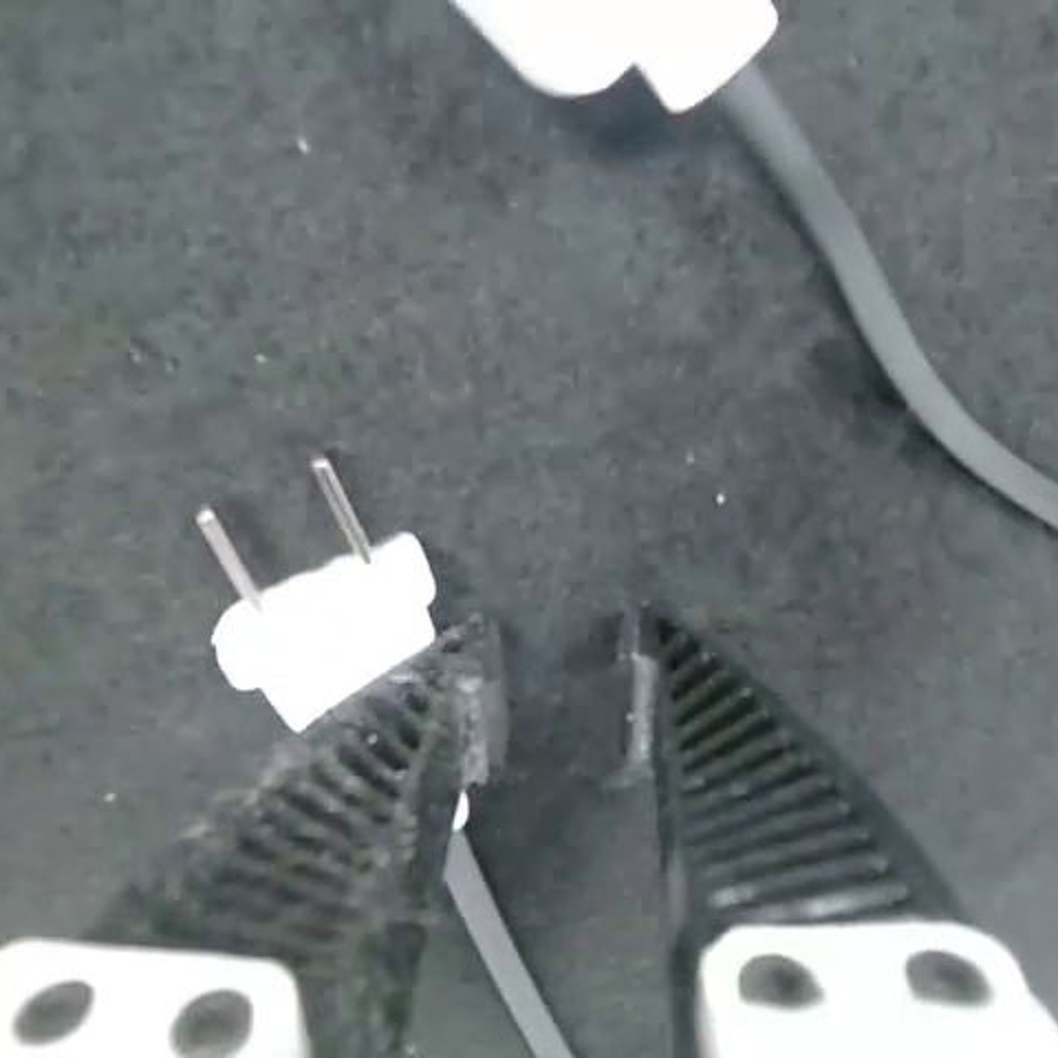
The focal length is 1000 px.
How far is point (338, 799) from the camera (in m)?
0.10
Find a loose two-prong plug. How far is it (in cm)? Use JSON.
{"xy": [318, 624], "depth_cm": 11.5}
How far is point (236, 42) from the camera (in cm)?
9.0
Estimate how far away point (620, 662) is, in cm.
12.2
